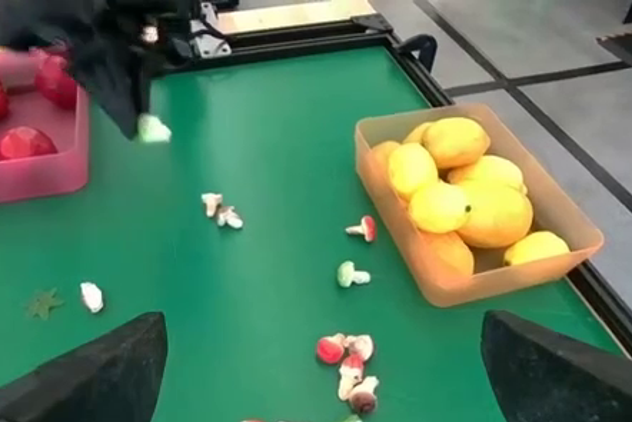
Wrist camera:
Putting the round red toy fruit at pixel <25, 142> and the yellow oval fruit at pixel <456, 140> in a lunchbox without changing their sideways order in the image, on which side does the yellow oval fruit at pixel <456, 140> end up: left or right?

right

Suppose wrapping paper unrolled sideways across the frame reached the round red toy fruit at pixel <25, 142> first and the yellow oval fruit at pixel <456, 140> second. Which edge, right or left, did it start at?

left

